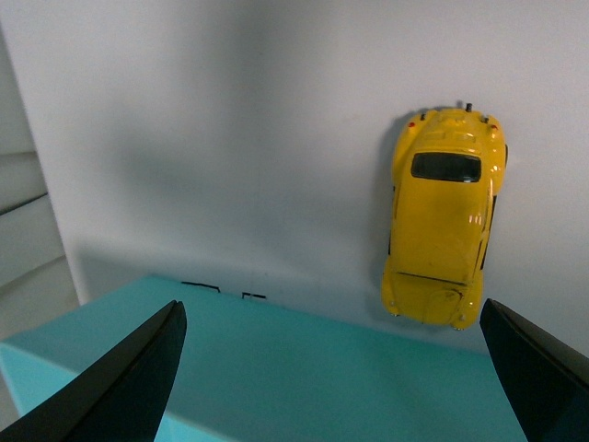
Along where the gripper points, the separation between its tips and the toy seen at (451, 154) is 6 cm.
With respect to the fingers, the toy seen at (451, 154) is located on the right.
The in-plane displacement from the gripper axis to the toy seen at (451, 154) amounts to 5 cm right and 2 cm up.
